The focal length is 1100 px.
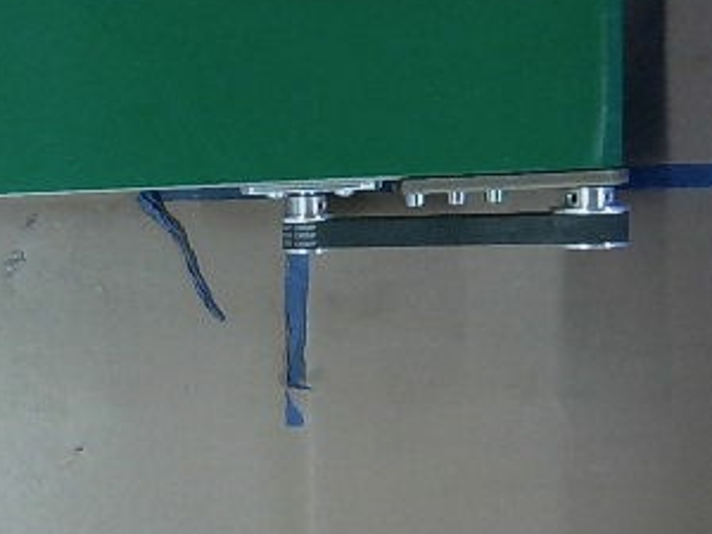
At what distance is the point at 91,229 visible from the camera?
1.471 ft

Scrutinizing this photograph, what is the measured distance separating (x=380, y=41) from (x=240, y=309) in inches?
5.24

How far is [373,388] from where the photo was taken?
46.7 centimetres

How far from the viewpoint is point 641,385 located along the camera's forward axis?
1.565ft

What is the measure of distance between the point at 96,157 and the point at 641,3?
0.752 ft

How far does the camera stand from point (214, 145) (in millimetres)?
381

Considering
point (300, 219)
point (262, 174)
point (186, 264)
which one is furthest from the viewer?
point (186, 264)

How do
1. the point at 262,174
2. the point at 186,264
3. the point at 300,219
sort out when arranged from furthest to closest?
the point at 186,264
the point at 300,219
the point at 262,174

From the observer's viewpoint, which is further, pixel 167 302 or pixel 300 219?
pixel 167 302

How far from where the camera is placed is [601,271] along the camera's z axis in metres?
0.47

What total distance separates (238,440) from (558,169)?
6.94 inches

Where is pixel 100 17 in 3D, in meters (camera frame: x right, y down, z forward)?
(-0.087, -0.085, 0.374)

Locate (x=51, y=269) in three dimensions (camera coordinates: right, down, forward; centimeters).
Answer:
(-12.6, 0.1, 44.9)

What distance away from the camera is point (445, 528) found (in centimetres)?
47.7

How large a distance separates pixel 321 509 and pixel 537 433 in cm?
9.8

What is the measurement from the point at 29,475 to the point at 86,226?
110 mm

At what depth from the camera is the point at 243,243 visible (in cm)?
45.5

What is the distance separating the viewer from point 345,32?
0.38 meters

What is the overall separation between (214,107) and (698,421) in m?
0.25

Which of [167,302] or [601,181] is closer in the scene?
[601,181]

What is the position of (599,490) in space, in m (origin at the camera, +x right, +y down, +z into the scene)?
(0.104, 0.096, 0.481)

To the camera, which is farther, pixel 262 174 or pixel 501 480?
pixel 501 480

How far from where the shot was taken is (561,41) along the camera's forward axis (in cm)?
39.0
